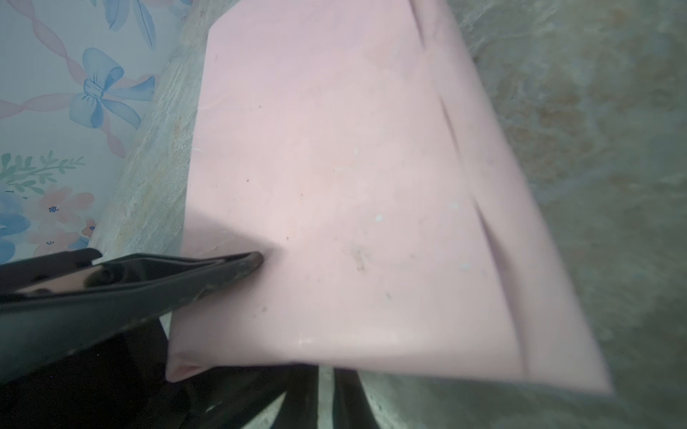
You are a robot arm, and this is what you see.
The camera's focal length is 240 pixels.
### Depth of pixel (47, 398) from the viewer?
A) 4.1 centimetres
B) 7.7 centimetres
B)

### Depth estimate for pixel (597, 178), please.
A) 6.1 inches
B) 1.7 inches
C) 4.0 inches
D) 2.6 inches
C)

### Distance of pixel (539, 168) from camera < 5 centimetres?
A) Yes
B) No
B)

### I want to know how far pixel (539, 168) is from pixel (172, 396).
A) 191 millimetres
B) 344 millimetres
A)

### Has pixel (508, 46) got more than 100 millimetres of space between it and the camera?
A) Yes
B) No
A)

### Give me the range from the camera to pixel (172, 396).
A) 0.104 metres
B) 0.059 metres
A)

